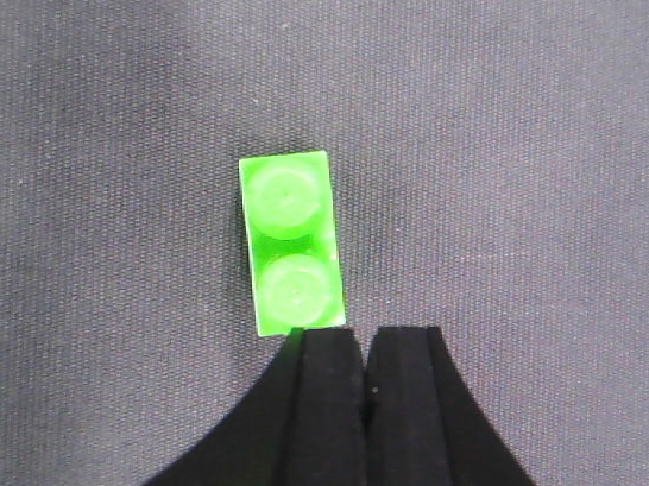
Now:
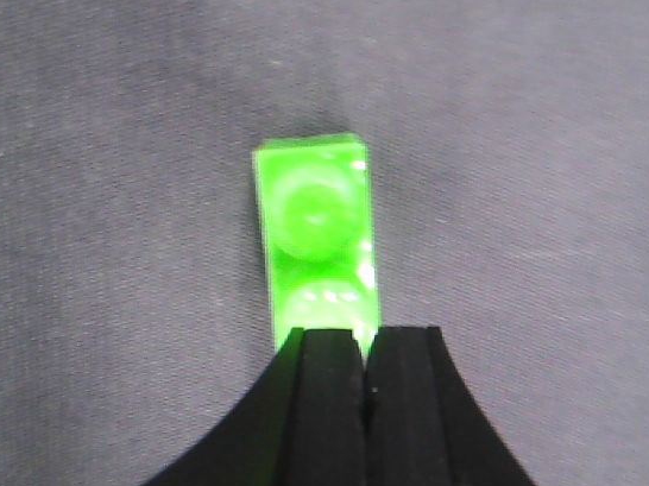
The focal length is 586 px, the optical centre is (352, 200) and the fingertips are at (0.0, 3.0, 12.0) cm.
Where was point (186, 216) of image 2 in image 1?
[178, 231]
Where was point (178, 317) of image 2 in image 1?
[169, 323]
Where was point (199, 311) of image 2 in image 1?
[187, 317]
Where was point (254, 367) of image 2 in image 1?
[237, 368]
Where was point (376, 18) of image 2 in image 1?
[337, 64]
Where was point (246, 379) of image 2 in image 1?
[230, 380]
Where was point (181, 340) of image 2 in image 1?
[171, 344]
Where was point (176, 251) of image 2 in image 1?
[169, 262]
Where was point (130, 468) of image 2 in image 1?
[121, 472]
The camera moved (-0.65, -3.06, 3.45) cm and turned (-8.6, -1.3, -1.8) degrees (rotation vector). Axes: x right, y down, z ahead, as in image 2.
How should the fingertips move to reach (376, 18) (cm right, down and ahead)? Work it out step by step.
Same point in image 1: (337, 64)
Lens distortion: small
With the camera's turn undone = (337, 64) rotated by (8.6, 1.3, 1.8) degrees = (356, -33)
Disparity in y = -33 − 18 = -51 px
Pixels from centre = -33 − 200 = -233 px
Depth = (focal length × move down − pixels from centre × move ahead) / disparity = (586 × (-3.06) − (-233) × 3.45) / (-51) = (-1793.16 − (-803.85)) / (-51) = -989.31 / (-51) = 19.4 cm
Right of the camera = (x − centre x) × depth / focal length = (376 − 352) × 19.4 / 586 = 0.8 cm
Down from the camera = (y − centre y) × depth / focal length = (18 − 200) × 19.4 / 586 = -6.0 cm
Offset = (right, down, depth) − fingertips = (0.8, -6.0, 19.4) − (0.0, 3.0, 12.0) = (0.8, -9.0, 7.4) cm
Between the fingers? no
